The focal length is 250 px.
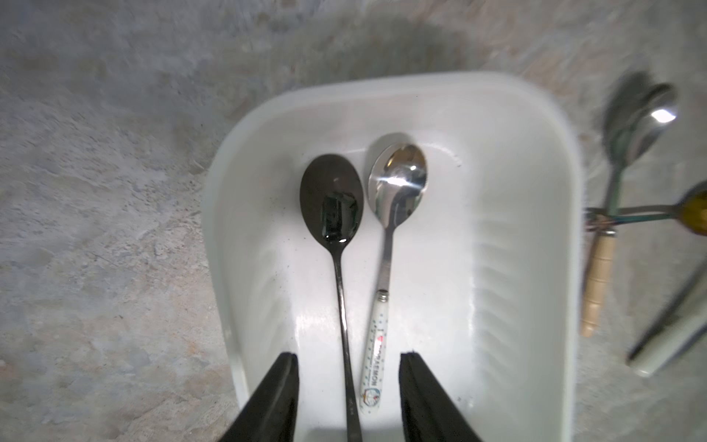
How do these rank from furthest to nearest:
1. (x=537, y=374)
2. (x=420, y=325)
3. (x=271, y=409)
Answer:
(x=420, y=325) > (x=537, y=374) > (x=271, y=409)

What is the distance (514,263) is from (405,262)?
6.4 centimetres

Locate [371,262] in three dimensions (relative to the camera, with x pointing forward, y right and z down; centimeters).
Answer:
(17.1, 1.5, 2.4)

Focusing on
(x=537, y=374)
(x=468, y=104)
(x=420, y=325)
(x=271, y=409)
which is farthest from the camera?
(x=420, y=325)

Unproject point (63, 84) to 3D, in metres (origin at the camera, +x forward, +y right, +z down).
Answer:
(0.140, -0.163, -0.075)

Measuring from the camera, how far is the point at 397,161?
0.477ft

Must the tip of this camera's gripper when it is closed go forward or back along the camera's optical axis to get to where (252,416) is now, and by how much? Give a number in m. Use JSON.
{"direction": "back", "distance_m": 0.031}

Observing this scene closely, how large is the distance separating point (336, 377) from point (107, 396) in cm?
15.8

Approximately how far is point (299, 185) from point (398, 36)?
0.350 feet

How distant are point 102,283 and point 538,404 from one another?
0.277m

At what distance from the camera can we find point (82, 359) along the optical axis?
0.165 meters

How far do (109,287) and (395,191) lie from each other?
191 millimetres

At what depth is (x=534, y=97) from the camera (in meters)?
0.105

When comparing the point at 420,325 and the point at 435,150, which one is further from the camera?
the point at 420,325

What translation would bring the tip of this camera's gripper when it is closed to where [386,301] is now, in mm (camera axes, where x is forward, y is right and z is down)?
(78, 26, 0)

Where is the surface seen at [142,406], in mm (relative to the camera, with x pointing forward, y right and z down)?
(174, -146, 120)

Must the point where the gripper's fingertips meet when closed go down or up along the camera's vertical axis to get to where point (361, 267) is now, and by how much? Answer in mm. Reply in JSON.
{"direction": "up", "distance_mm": 23}

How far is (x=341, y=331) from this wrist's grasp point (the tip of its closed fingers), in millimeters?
83

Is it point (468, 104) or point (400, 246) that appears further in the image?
point (400, 246)

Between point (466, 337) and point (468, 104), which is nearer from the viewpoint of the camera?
point (468, 104)

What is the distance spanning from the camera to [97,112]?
14.4cm

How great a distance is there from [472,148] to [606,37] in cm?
12.9

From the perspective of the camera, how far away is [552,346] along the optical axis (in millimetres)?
130

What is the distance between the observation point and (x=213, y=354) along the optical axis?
173 mm

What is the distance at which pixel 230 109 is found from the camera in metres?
0.151

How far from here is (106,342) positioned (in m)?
0.165

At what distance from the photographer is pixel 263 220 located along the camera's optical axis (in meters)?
0.158
